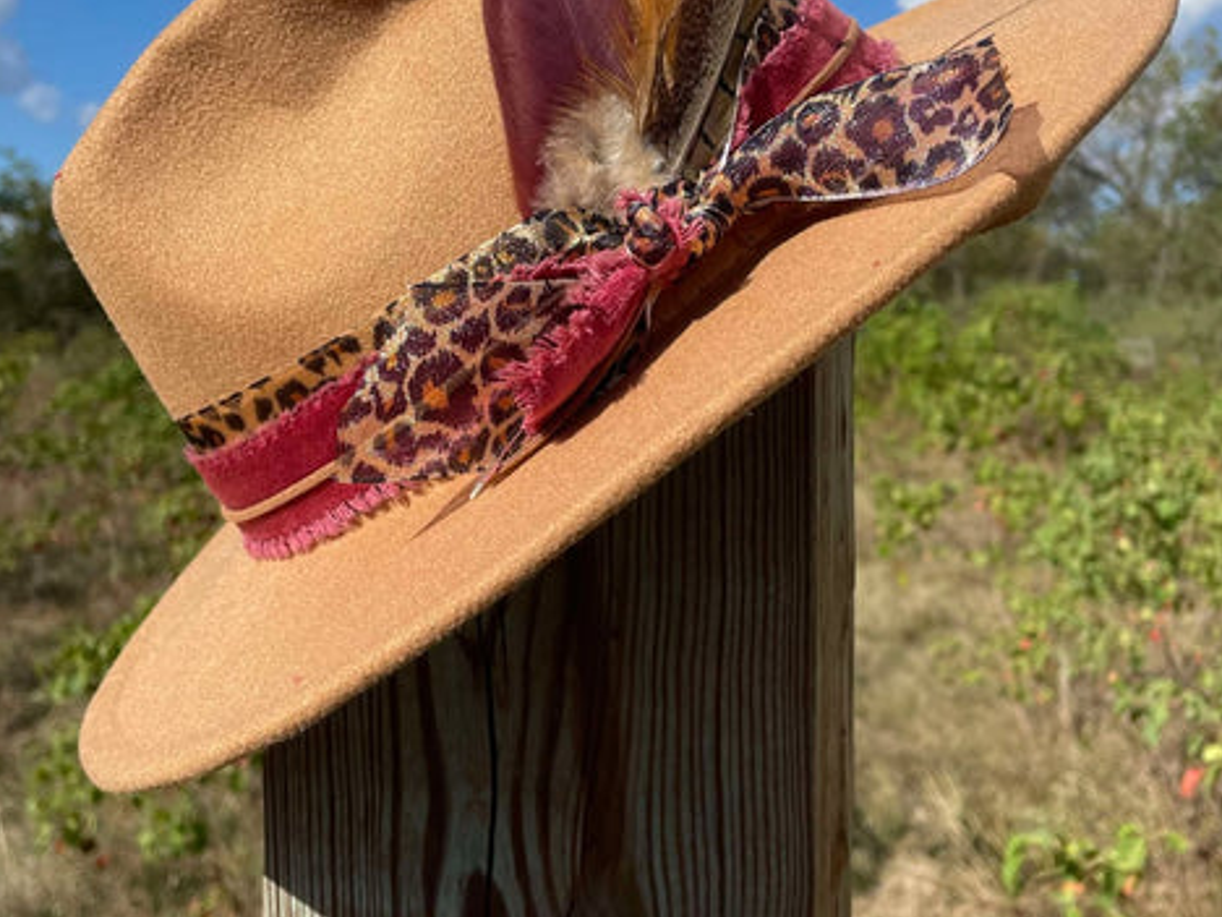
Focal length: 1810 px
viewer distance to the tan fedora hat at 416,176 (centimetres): 50.3
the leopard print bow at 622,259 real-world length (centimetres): 19.5
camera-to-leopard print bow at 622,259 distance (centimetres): 46.6
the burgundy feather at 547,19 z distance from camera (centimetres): 47.8
